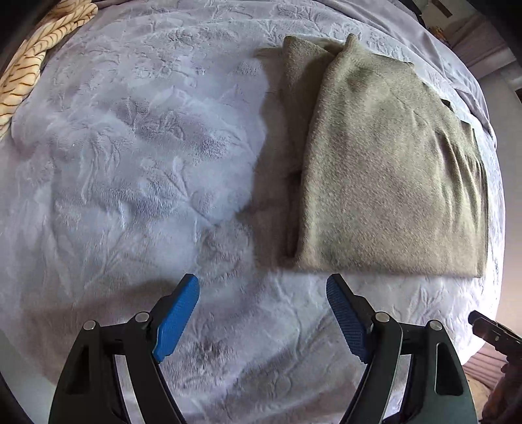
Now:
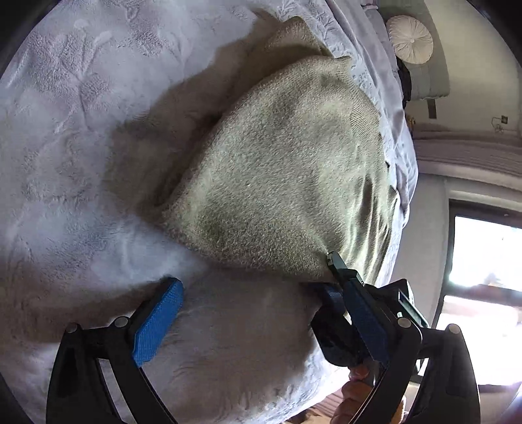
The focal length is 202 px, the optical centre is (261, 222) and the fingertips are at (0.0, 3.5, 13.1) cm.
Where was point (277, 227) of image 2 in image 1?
[374, 232]
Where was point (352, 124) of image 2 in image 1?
[397, 97]
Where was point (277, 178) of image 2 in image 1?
[363, 192]
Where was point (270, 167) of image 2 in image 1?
[354, 188]
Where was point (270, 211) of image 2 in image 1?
[368, 220]
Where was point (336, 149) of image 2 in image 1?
[396, 135]
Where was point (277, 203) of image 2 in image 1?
[371, 210]
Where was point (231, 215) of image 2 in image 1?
[337, 239]
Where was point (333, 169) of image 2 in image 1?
[404, 152]
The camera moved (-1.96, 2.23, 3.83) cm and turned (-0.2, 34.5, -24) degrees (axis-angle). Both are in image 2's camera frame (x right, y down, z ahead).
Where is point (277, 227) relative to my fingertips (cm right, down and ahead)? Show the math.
In image 1: (374, 232)
Lens distortion: too large to triangulate
Depth ~ 12.8 cm
Right of the camera = (x - centre x) * depth / focal length = (277 - 261) * 12.8 / 202 = 1.0 cm
Down from the camera = (y - centre y) * depth / focal length = (227 - 222) * 12.8 / 202 = 0.3 cm
From the fingertips = (right, down, depth) - fingertips = (1.0, 0.3, 12.8) - (0.0, 3.5, 13.1) = (1.0, -3.2, -0.3) cm
Is that point where the fingertips would close? no
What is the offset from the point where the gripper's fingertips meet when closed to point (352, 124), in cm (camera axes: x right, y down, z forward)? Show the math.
In image 1: (397, 97)
Lens distortion: too large to triangulate
Depth ~ 17.9 cm
Right of the camera ~ 9.6 cm
Down from the camera ~ -10.4 cm
From the fingertips = (right, down, depth) - fingertips = (9.6, -10.4, 17.9) - (0.0, 3.5, 13.1) = (9.6, -13.9, 4.8) cm
Is that point where the fingertips would close? no
